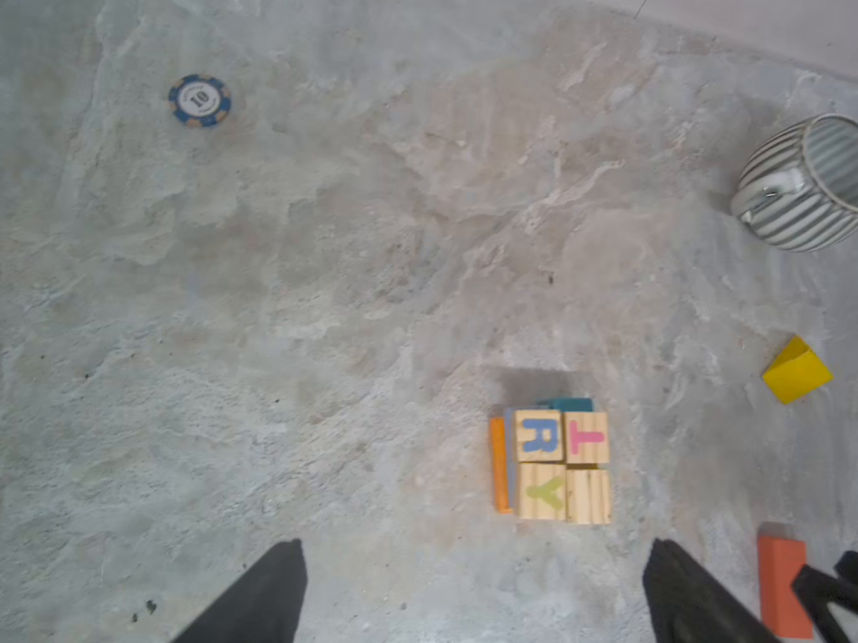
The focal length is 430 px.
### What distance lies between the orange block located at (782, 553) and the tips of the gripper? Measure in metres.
0.342

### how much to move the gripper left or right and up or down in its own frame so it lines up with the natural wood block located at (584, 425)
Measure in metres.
0.073 right / 0.098 down

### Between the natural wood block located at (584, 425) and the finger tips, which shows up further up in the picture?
the natural wood block located at (584, 425)

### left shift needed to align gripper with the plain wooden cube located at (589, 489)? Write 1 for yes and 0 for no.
0

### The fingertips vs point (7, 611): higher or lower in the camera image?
higher

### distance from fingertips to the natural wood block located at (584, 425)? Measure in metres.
0.200

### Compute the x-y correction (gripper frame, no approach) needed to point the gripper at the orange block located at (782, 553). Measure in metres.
0.231 right / 0.204 down

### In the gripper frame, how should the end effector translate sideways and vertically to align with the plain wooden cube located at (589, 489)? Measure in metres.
0.073 right / 0.125 down

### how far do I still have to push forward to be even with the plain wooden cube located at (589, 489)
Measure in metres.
0.134

